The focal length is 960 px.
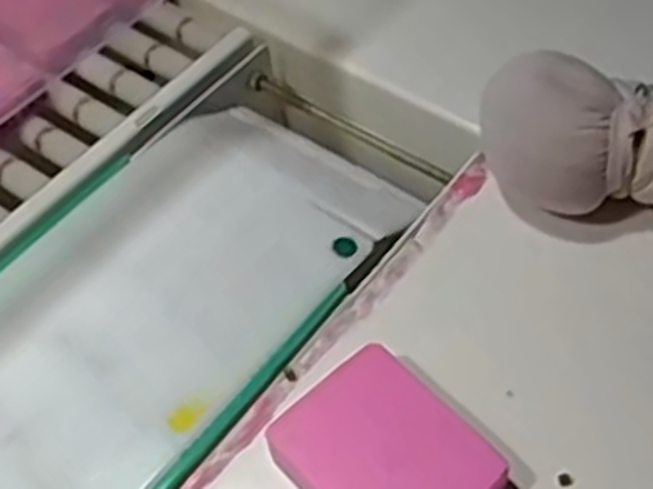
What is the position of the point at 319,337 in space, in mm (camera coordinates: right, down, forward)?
(-2, 36, 373)

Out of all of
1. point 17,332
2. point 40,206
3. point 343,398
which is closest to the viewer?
point 343,398

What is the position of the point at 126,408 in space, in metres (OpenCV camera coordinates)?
(-0.072, 0.059, 0.351)

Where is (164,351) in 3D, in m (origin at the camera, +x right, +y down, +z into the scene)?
(-0.061, 0.040, 0.364)

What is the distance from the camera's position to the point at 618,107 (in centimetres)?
36.7

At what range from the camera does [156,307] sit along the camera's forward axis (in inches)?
14.72

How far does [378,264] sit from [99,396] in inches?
4.76

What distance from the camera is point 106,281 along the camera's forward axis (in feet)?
1.248

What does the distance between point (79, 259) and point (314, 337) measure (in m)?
0.099

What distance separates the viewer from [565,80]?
0.371 m

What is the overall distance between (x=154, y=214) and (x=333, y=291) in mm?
82

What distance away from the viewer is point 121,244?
0.390m

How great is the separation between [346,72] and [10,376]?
0.696ft

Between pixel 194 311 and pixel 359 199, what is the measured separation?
0.089 m

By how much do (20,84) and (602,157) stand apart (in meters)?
0.256

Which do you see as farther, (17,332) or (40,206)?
(40,206)

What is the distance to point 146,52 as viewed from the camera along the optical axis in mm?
477

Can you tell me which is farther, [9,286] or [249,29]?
[249,29]

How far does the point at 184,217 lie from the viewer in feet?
1.306

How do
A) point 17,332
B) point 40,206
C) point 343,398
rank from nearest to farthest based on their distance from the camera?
point 343,398
point 17,332
point 40,206

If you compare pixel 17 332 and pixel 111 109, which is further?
pixel 111 109

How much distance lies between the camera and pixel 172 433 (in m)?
0.346

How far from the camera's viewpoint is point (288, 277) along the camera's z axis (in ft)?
1.244
